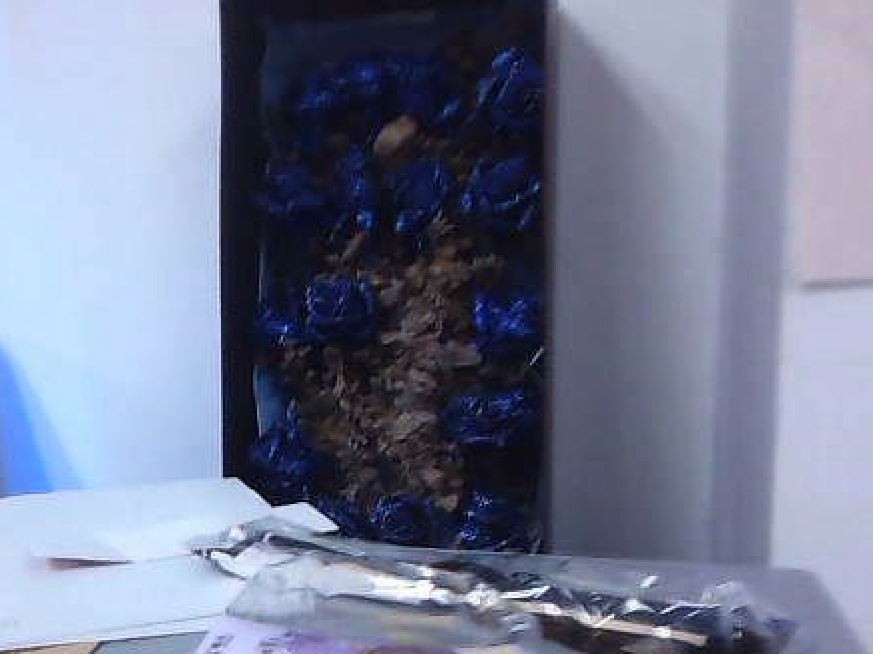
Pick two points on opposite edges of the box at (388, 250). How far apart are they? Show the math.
Physical span ≈ 20.8 cm
Endpoints: (222, 250), (547, 250)
Apparent span = 547 - 222 = 325 px
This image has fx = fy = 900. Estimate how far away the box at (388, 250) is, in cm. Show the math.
Depth = focal length × physical span / apparent span = 900 × 20.8 / 325 = 57.6 cm
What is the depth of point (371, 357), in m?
0.606
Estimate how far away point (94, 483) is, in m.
0.793
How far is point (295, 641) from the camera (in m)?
0.170
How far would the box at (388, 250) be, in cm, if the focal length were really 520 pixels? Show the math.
Depth = focal length × physical span / apparent span = 520 × 20.8 / 325 = 33.3 cm
